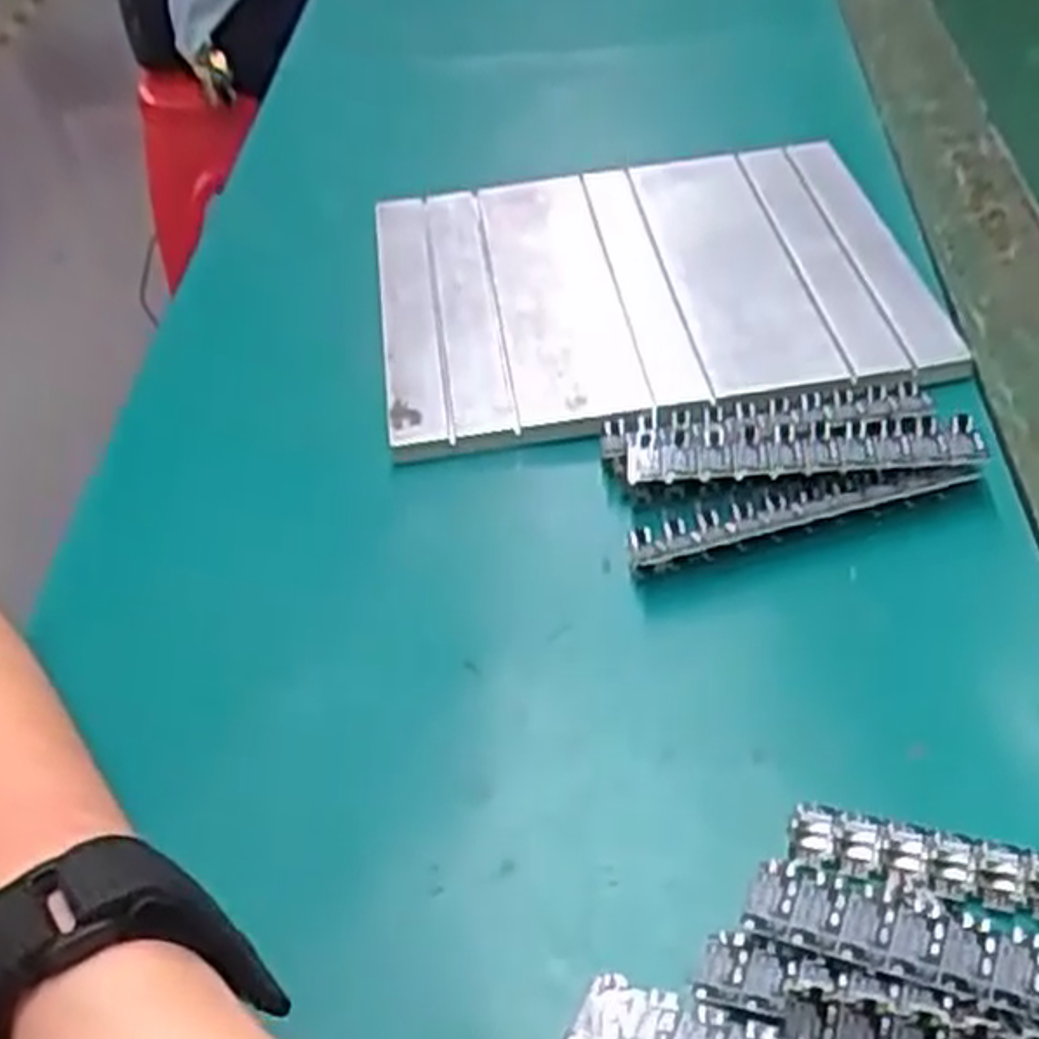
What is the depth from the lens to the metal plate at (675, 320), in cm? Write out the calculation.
Edges: (384, 414), (960, 331)
True size parallel to the image plane ~ 22.0 cm
Apparent size = sqrt((960 - 384)**2 + (414 - 331)**2) = 582 px
Focal length ~ 1240 px
Depth = focal length * true size / apparent size = 1240 * 22.0 / 582 = 46.9 cm
